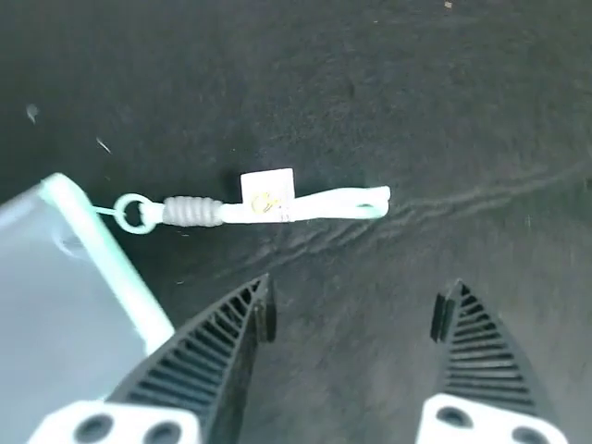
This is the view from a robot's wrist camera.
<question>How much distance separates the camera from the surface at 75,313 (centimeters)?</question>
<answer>23.4 cm</answer>
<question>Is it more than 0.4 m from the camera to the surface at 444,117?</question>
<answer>nope</answer>
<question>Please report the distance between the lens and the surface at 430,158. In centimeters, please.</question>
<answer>26.0 cm</answer>
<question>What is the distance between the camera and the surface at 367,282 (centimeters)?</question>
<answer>24.4 cm</answer>
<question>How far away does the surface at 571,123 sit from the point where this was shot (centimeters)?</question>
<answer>26.5 cm</answer>
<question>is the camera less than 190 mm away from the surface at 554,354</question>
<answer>nope</answer>
